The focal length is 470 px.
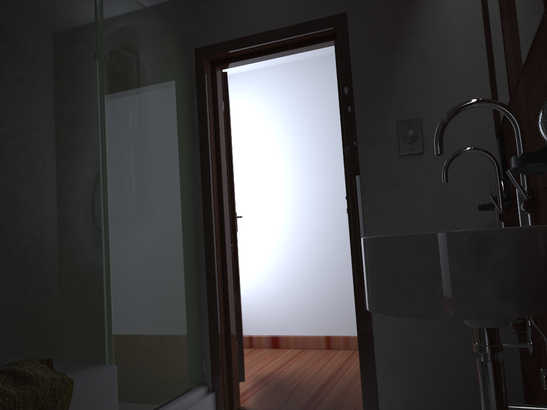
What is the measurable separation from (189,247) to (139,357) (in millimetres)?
647

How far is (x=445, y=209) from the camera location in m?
2.13

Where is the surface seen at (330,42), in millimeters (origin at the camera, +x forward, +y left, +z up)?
(2469, -296, 848)

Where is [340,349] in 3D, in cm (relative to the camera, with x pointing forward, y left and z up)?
(382, -54, -117)

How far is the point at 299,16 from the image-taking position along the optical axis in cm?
244

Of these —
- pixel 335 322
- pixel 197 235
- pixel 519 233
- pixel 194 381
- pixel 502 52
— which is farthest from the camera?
pixel 335 322

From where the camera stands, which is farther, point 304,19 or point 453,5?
point 304,19

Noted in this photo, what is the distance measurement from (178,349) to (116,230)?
71cm

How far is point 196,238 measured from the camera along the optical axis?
2.57 metres

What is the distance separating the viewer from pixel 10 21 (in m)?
2.14

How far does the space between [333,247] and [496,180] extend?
235 cm

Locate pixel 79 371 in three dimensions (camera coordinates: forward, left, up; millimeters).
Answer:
(1747, 714, -614)

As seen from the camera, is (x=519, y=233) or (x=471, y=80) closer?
(x=519, y=233)

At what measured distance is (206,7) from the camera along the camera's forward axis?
104 inches

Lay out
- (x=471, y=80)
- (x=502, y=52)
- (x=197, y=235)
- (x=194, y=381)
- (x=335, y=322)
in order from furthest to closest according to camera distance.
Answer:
(x=335, y=322)
(x=197, y=235)
(x=194, y=381)
(x=471, y=80)
(x=502, y=52)

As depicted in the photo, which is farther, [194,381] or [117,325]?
[194,381]

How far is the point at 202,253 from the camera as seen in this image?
8.40 feet

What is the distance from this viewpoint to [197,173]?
2.60 meters

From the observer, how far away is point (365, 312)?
223cm

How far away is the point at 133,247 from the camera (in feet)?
6.74

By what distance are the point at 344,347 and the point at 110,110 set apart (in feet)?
8.83

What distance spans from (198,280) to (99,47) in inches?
49.2

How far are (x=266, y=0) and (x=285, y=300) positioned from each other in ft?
8.01
